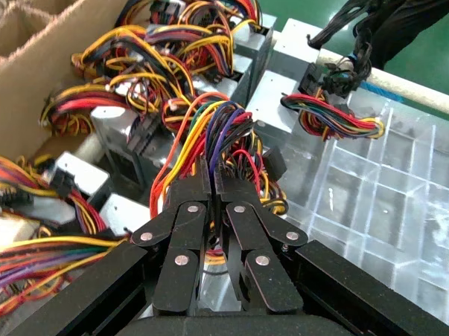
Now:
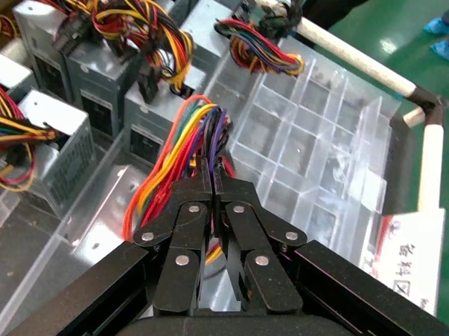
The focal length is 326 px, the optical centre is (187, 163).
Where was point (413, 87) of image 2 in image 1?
out of view
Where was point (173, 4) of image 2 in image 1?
[236, 84]
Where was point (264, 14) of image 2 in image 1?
[329, 71]
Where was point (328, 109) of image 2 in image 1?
[414, 160]
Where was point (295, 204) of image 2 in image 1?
[391, 277]
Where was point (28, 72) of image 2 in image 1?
[106, 176]
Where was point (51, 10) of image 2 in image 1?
[123, 111]
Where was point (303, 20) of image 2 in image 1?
[373, 71]
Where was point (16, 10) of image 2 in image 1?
[92, 114]
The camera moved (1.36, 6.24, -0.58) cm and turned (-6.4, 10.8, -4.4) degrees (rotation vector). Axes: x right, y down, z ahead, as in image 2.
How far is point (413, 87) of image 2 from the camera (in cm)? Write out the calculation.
In image 1: out of view, so can't triangulate
Depth ≈ 62.9 cm
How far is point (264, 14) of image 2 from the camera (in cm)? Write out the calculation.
In image 1: (329, 71)
Lens distortion: small
With the camera's turn undone = (329, 71) rotated by (6.4, -10.8, 4.4) degrees = (272, 46)
Shift in y = 46 − 14 = 32 px
Pixels from centre = 46 − 163 = -117 px
Depth = (focal length × move down − pixels from centre × move ahead) ÷ shift = (326 × 6.24 − (-117) × (-0.58)) ÷ 32 = (2034.24 − 67.86) ÷ 32 = 1966.38 ÷ 32 = 61.4 cm
